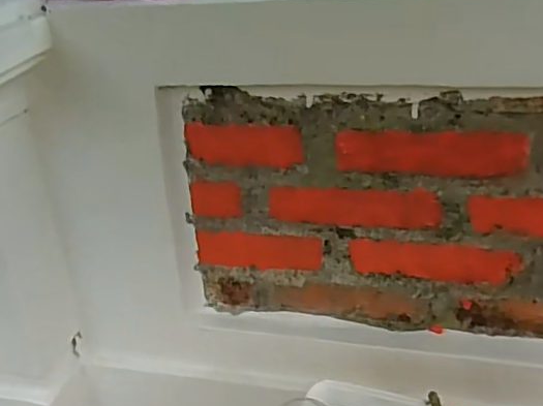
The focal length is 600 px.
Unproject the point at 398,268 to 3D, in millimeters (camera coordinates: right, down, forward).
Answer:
(121, 62, 584)

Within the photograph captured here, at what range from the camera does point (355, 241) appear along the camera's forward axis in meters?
0.584

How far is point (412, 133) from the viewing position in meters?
0.508

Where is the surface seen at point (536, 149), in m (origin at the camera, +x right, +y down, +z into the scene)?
(0.215, -0.045, 0.500)

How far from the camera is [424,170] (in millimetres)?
518

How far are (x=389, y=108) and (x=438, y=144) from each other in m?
0.049

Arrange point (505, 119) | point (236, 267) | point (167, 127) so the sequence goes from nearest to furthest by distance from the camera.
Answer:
point (505, 119) → point (167, 127) → point (236, 267)

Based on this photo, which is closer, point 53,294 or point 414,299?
point 414,299

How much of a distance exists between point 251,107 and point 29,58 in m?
0.197

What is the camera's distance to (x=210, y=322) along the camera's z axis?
2.155ft

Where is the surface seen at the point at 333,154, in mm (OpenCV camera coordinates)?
(55, -44, 539)

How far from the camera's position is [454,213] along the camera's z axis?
544 millimetres

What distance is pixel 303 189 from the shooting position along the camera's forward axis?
0.555m

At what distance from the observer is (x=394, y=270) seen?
1.921 ft

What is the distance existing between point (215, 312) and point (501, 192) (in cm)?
31.5

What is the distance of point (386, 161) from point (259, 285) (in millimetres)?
195

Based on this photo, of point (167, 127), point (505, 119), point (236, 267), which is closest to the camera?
point (505, 119)

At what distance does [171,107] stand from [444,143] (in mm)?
241

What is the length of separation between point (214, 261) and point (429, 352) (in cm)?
23.7

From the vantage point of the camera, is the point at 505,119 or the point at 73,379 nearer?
the point at 505,119

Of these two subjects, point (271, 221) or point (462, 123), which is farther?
point (271, 221)

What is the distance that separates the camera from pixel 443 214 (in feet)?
1.793

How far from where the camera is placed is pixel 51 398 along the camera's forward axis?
653 mm
